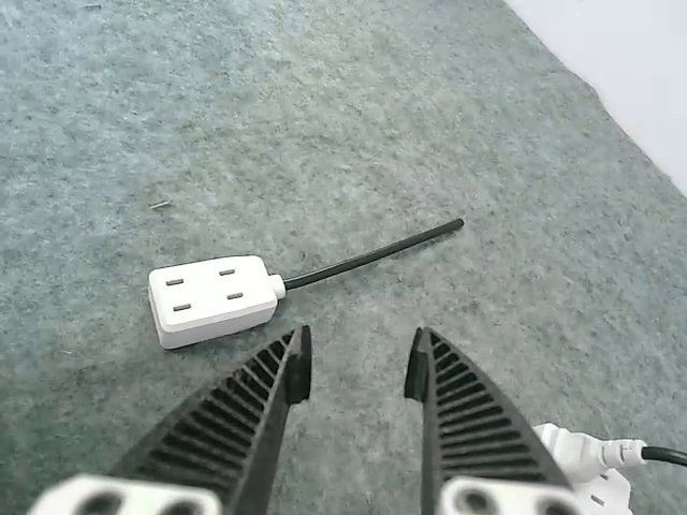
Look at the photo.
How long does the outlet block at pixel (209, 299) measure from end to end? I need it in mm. about 58 mm
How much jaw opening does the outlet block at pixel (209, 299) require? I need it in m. about 0.03 m
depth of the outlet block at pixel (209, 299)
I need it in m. about 0.20 m
